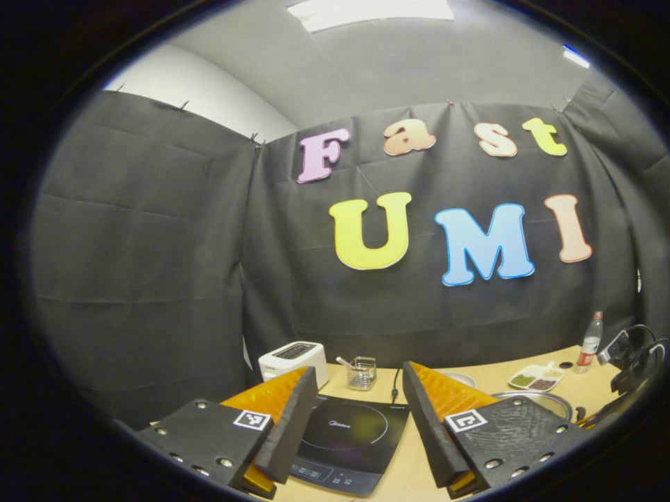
<question>So how far away from us is point (475, 256) in this picture?
A. 45 centimeters
B. 116 centimeters
C. 72 centimeters</question>
<answer>C</answer>
<question>I want to know how far point (538, 299) is from the camera.
A. 121 centimeters
B. 250 centimeters
C. 58 centimeters</question>
<answer>C</answer>
<question>Let me know the depth of point (510, 192).
A. 68 centimeters
B. 33 centimeters
C. 47 centimeters
D. 23 centimeters</question>
<answer>A</answer>
<question>Depth of point (436, 394) from the viewer?
A. 15 centimeters
B. 9 centimeters</question>
<answer>B</answer>
<question>Quick one: depth of point (207, 179)?
A. 52 centimeters
B. 103 centimeters</question>
<answer>B</answer>
<question>Is point (389, 151) less than 230 centimeters away from where the picture was taken?
A. No
B. Yes</question>
<answer>B</answer>
<question>Could you work out the distance between point (389, 151) and point (207, 179)?
A. 97 centimeters
B. 21 centimeters
C. 209 centimeters
D. 45 centimeters</question>
<answer>A</answer>
